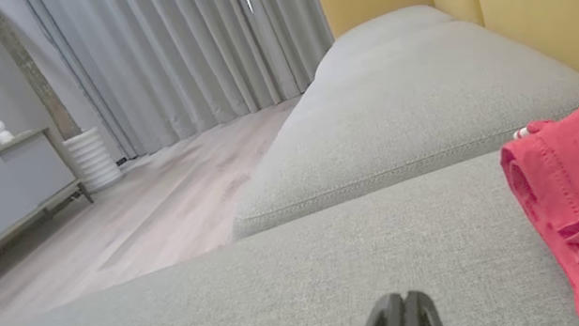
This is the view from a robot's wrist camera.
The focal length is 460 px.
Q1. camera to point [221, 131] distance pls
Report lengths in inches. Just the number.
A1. 144.5

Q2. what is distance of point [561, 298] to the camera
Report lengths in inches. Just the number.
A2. 7.5

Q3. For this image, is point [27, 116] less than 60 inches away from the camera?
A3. no

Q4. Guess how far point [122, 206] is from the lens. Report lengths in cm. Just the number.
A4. 275.4

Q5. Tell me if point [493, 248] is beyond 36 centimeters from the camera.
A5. no

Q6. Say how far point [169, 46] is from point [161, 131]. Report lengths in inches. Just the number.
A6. 25.2

